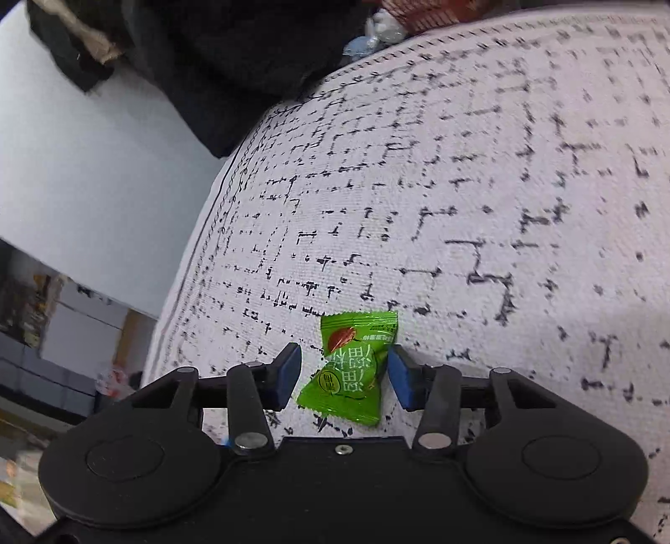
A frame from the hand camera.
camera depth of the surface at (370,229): 8.0 in.
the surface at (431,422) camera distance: 2.5 in.
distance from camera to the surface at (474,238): 5.9 in.
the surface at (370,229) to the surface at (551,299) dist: 4.8 in.
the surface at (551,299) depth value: 4.4 in.
